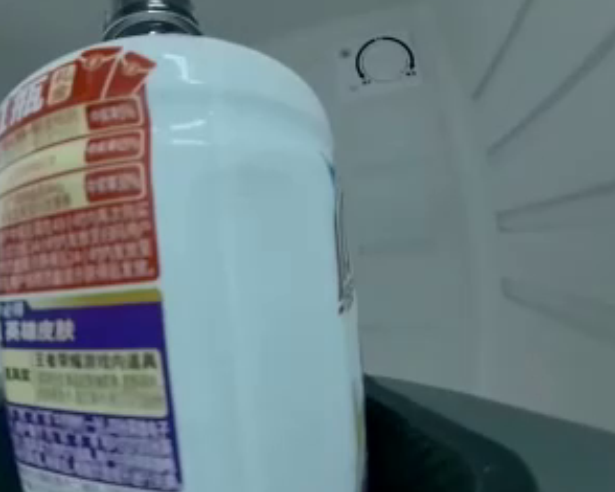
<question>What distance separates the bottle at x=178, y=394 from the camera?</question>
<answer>It's 1.6 inches away.</answer>
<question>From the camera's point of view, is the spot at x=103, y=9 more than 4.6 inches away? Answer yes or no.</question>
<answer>yes</answer>
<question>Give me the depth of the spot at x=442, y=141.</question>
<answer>I'd say 9.4 inches.</answer>
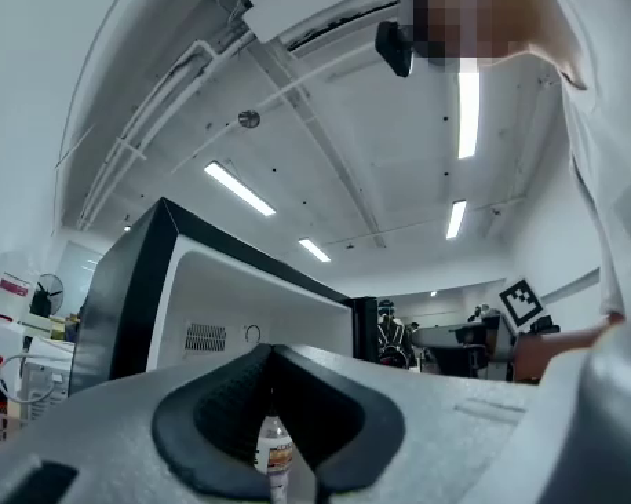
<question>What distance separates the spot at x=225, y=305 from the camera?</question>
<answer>It's 14.3 inches away.</answer>
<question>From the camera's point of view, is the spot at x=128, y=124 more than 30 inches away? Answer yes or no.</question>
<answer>yes</answer>
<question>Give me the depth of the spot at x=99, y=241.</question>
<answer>I'd say 131.2 inches.</answer>
